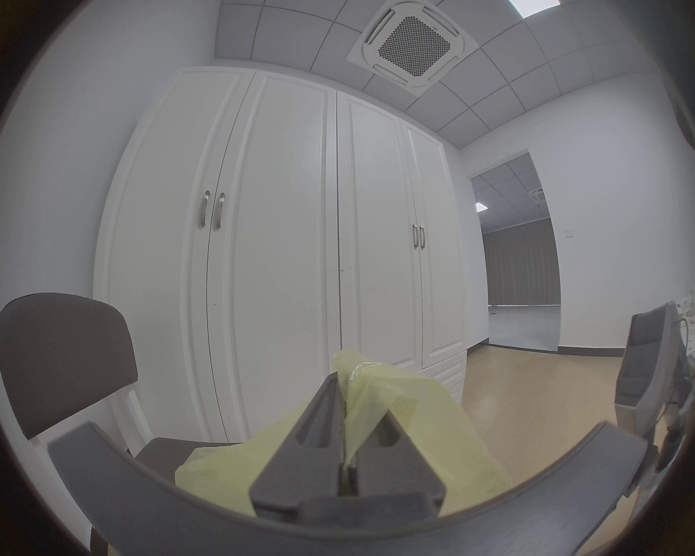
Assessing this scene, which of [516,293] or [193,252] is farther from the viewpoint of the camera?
[516,293]

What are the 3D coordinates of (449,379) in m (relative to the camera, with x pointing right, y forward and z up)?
(0.549, 0.864, -0.546)

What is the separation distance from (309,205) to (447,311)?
80.9 centimetres

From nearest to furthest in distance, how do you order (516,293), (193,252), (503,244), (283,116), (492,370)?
(193,252)
(283,116)
(492,370)
(516,293)
(503,244)

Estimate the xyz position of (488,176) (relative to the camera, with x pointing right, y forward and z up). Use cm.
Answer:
(272.8, 282.0, 199.3)

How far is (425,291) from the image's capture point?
31.78 inches

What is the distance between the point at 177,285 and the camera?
1.304 ft

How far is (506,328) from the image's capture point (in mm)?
2869

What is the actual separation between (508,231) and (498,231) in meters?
0.38

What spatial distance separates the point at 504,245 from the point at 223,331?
24.555 feet

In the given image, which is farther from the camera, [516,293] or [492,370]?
[516,293]

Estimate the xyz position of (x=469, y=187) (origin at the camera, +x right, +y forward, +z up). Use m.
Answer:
(1.802, 2.306, 1.354)

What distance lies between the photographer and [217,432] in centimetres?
39.5

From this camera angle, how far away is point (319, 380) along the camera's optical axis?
559 mm

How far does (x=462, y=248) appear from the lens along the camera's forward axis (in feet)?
3.15

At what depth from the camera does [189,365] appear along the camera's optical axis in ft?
1.29

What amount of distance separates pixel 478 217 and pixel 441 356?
95.14 inches

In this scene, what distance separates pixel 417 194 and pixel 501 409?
1.42 meters

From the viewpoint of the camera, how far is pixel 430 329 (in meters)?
0.81

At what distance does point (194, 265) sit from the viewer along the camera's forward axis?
1.389 feet

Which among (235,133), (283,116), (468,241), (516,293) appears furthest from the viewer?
(516,293)

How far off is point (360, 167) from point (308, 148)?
8.61 inches
